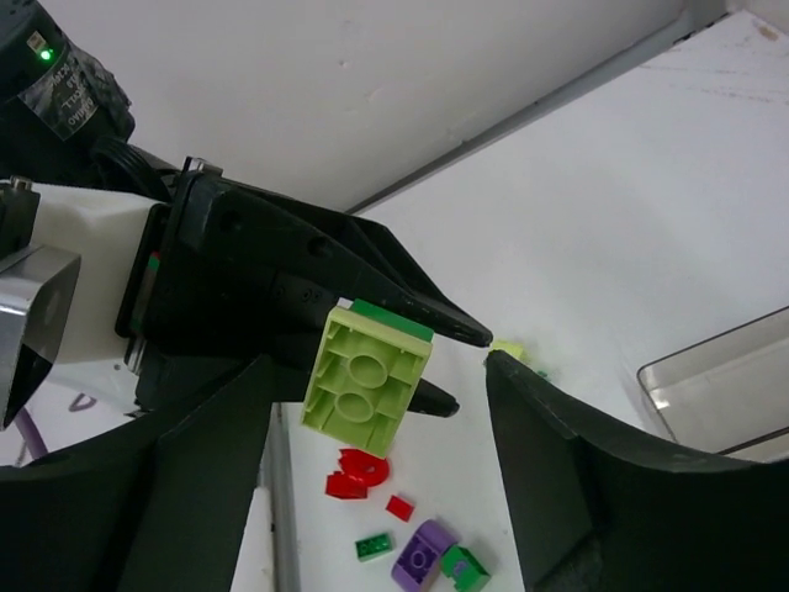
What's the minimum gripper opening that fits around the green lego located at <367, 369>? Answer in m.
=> About 0.032 m, judging by the image.
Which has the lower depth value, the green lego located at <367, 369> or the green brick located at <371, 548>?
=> The green lego, it seems.
